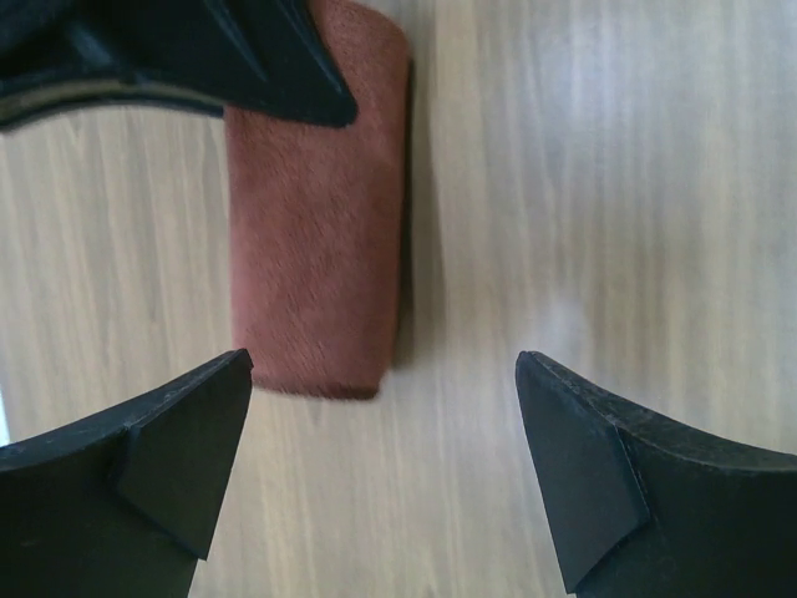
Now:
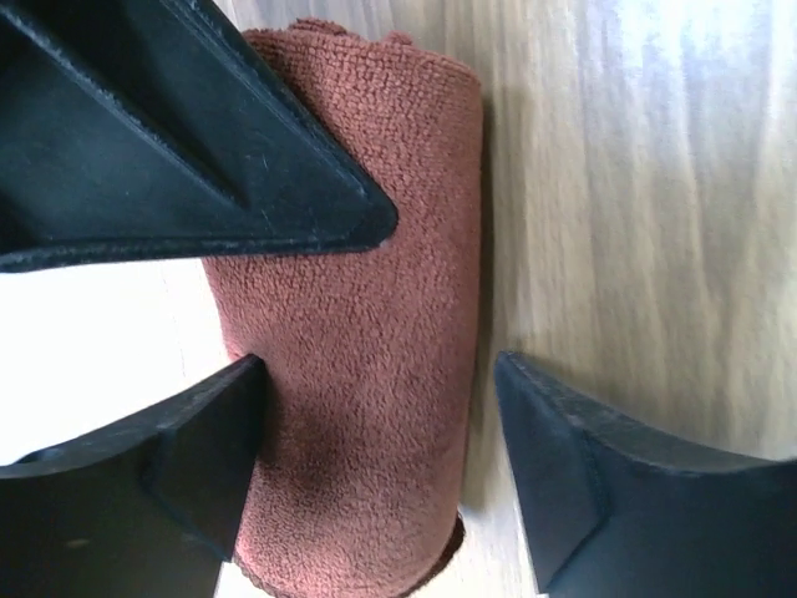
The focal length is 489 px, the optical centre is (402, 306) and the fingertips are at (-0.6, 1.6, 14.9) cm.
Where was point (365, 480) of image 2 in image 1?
[319, 307]
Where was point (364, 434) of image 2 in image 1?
[323, 276]
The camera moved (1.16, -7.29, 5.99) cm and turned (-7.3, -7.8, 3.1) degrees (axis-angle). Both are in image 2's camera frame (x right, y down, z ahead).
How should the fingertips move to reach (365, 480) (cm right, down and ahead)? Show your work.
Match in image 1: (319, 307)
Lens distortion: small
Without the rotation = (319, 307) rotated by (7.3, 7.8, -3.1) degrees = (385, 247)
Parallax in y = 247 - 480 = -233 px
Pixels from centre = 247 - 306 = -59 px
Depth = (focal length × move down - pixels from centre × move ahead) / parallax = (489 × (-7.29) - (-59) × 5.99) / (-233) = (-3564.81 - (-353.41)) / (-233) = -3211.4 / (-233) = 13.8 cm
Right of the camera = (x - centre x) × depth / focal length = (365 - 402) × 13.8 / 489 = -1.0 cm
Down from the camera = (y - centre y) × depth / focal length = (480 - 306) × 13.8 / 489 = 4.9 cm
From the fingertips = (right, down, depth) - fingertips = (-1.0, 4.9, 13.8) - (-0.6, 1.6, 14.9) = (-0.4, 3.3, -1.1) cm
Would closing now pinch that exact spot? maybe
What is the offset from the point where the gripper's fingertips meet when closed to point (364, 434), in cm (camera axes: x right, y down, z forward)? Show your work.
Match in image 1: (323, 276)
Lens distortion: small
Without the rotation = (323, 276) rotated by (7.3, 7.8, -3.1) degrees = (386, 216)
Parallax in y = 216 - 434 = -218 px
Pixels from centre = 216 - 306 = -90 px
Depth = (focal length × move down - pixels from centre × move ahead) / parallax = (489 × (-7.29) - (-90) × 5.99) / (-218) = (-3564.81 - (-539.1)) / (-218) = -3025.71 / (-218) = 13.9 cm
Right of the camera = (x - centre x) × depth / focal length = (364 - 402) × 13.9 / 489 = -1.1 cm
Down from the camera = (y - centre y) × depth / focal length = (434 - 306) × 13.9 / 489 = 3.6 cm
From the fingertips = (right, down, depth) - fingertips = (-1.1, 3.6, 13.9) - (-0.6, 1.6, 14.9) = (-0.5, 2.0, -1.0) cm
Would closing now pinch that exact spot? yes
